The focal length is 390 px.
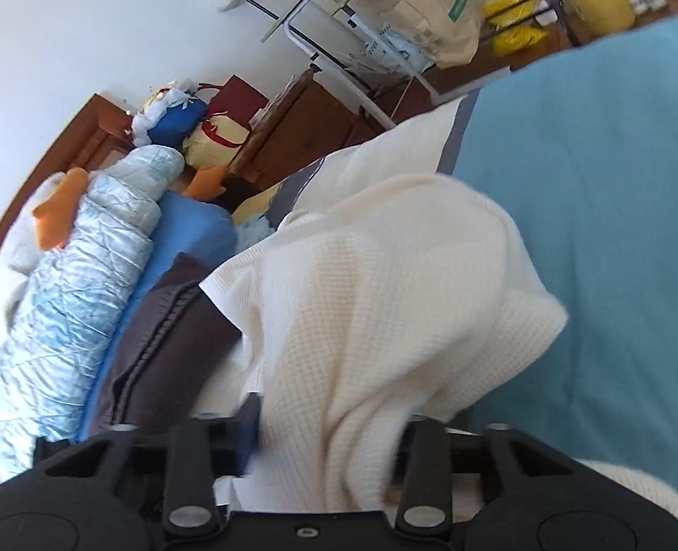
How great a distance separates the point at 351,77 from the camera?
1616 millimetres

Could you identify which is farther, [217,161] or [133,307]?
[217,161]

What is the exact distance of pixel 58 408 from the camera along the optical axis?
497 mm

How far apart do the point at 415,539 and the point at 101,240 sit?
0.63 meters

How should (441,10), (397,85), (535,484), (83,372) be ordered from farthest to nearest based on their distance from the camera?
(397,85) → (441,10) → (83,372) → (535,484)

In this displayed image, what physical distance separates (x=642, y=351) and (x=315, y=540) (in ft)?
0.57

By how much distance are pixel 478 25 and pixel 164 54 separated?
114.2 cm

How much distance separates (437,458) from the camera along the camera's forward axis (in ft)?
0.24

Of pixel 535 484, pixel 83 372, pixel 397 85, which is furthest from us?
pixel 397 85

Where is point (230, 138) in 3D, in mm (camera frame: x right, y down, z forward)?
(-317, -418, 1113)

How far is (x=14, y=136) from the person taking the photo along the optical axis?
0.92 m

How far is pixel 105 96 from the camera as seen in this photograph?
1108mm

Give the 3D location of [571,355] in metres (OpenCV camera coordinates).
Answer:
(0.119, 0.037, 0.173)

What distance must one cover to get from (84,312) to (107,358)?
90mm

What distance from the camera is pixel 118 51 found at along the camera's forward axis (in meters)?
1.13

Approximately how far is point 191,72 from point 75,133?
498 mm

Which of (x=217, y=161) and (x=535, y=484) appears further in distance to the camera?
(x=217, y=161)

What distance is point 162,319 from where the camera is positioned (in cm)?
40.8

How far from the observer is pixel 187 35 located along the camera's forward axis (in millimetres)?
1286

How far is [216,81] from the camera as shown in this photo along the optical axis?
134.3cm

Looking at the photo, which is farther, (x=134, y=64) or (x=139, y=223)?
(x=134, y=64)

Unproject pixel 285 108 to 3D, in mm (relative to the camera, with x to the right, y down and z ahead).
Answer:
(-149, -500, 1102)

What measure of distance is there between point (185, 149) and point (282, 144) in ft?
0.98
